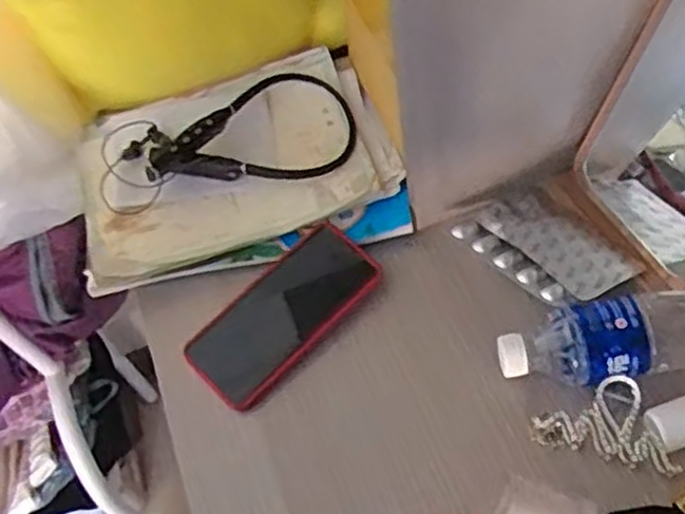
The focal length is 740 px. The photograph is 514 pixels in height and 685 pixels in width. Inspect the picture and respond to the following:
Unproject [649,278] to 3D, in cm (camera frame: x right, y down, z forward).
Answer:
(24.8, 1.7, 58.0)

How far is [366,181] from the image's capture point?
2.154ft

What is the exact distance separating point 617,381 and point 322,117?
14.00 inches

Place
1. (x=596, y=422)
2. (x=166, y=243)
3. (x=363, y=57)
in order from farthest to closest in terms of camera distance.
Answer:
(x=363, y=57) > (x=166, y=243) > (x=596, y=422)

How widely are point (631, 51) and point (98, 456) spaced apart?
2.868 feet

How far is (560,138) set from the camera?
0.613 meters

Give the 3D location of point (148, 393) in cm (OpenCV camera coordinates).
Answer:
(-35.7, 25.1, 142.3)

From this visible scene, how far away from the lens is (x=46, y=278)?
0.850 metres

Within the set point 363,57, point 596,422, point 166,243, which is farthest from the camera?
point 363,57

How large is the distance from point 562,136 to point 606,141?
0.096 m

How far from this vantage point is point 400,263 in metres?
0.629

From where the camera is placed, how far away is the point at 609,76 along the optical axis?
0.567 metres

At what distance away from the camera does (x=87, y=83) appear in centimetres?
70.9

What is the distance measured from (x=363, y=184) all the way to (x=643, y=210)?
0.853ft

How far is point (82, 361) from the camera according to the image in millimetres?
1079

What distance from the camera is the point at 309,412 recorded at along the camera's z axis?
592 mm

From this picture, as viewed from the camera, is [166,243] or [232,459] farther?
[166,243]

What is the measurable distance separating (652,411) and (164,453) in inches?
34.63

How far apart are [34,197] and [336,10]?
348 mm

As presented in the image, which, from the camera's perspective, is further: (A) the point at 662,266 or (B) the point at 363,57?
(B) the point at 363,57

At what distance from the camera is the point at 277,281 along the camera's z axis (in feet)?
2.124

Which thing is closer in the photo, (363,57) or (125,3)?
(125,3)

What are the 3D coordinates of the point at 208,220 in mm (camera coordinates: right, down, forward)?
(-116, -32, 662)
